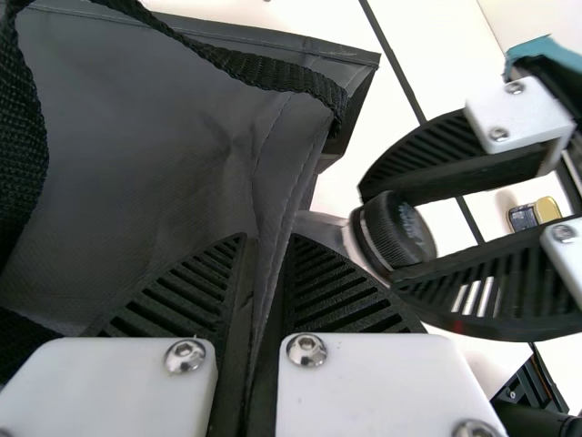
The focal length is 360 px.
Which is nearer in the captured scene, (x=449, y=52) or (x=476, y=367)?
(x=476, y=367)

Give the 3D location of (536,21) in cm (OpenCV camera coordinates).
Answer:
(43.0, -33.6, 61.7)

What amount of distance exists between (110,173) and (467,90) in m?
0.575

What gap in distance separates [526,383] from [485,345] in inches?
3.29

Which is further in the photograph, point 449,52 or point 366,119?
point 449,52

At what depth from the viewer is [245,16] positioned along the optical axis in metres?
0.416

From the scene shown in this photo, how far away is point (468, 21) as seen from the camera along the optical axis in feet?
2.099

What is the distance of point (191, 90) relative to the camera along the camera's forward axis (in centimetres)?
24.4

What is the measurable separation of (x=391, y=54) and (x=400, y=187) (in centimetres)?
42.4

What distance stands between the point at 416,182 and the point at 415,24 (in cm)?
50.8

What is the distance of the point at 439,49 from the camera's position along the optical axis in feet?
1.887

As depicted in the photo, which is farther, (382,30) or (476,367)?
(382,30)

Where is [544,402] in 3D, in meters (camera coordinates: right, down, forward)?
(0.340, 0.255, 0.473)

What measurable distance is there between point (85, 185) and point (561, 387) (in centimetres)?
64.6

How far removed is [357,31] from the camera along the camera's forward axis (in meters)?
0.498

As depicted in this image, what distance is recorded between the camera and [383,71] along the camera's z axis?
0.502m

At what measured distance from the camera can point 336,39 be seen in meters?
0.475

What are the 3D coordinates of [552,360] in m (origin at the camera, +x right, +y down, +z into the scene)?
(0.379, 0.215, 0.509)

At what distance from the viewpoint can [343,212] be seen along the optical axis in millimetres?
410

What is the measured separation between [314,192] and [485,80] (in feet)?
1.421

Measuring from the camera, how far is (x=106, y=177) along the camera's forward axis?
20.8 centimetres
